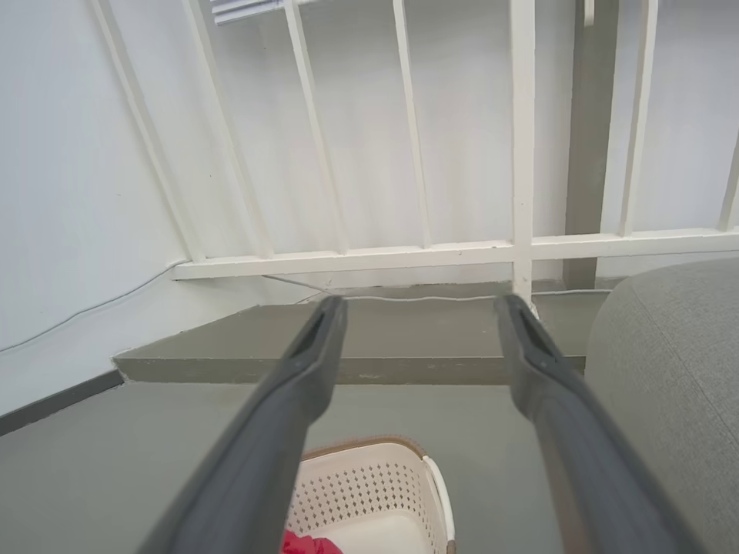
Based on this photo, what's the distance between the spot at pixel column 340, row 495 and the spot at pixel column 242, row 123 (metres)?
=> 0.894
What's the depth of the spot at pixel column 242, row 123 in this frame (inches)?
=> 39.5
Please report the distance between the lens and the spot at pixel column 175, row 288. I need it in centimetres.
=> 103.2
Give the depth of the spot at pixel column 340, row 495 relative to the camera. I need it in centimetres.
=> 53.3
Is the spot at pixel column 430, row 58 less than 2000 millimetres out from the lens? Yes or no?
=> yes
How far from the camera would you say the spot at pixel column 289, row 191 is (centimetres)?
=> 111.4
